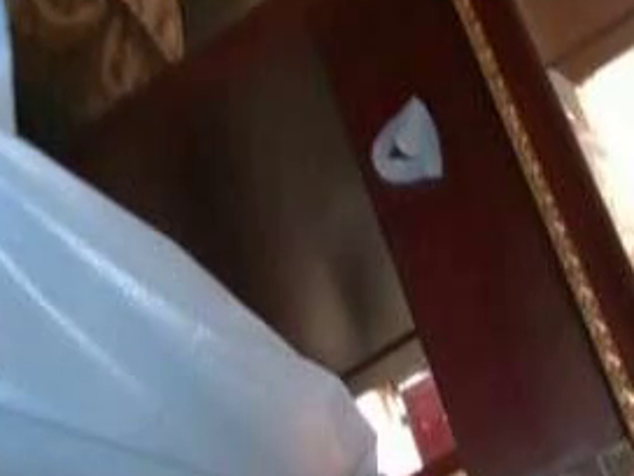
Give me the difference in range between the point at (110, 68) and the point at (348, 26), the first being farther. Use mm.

419 mm

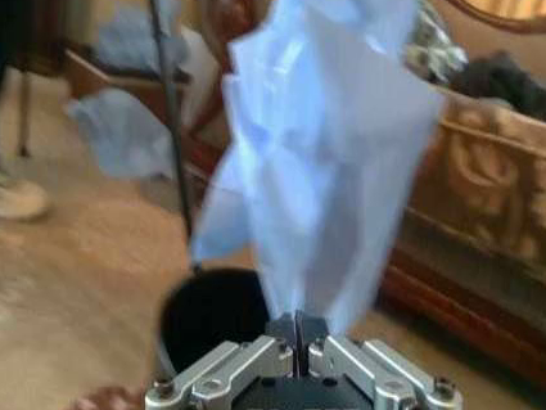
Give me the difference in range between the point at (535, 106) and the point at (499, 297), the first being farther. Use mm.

313 mm

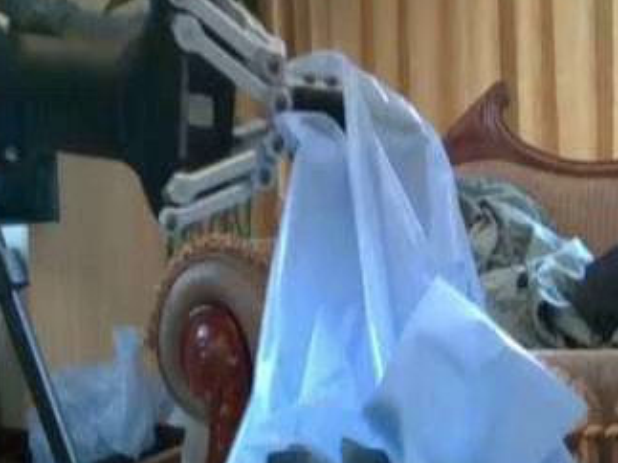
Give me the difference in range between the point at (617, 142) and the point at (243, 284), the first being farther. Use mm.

1134 mm

